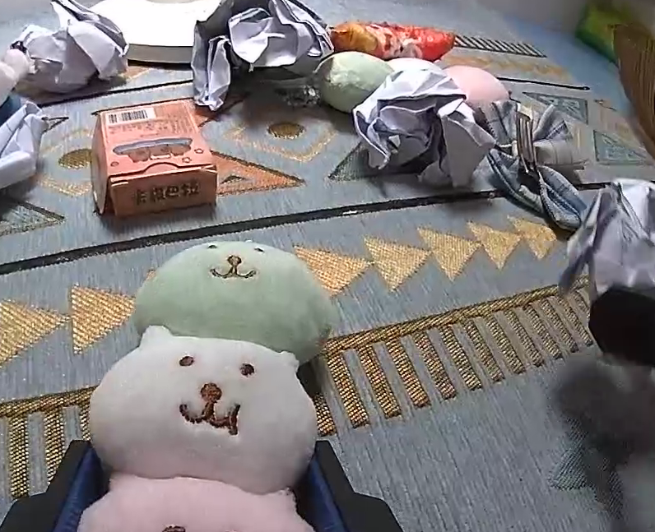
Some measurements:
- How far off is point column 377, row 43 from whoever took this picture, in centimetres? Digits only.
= 25.9
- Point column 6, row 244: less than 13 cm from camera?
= No.
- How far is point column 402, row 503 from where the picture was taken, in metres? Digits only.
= 0.122
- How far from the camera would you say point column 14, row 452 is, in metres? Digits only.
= 0.108
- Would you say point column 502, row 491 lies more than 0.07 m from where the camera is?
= Yes.
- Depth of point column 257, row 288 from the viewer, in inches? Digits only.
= 4.7
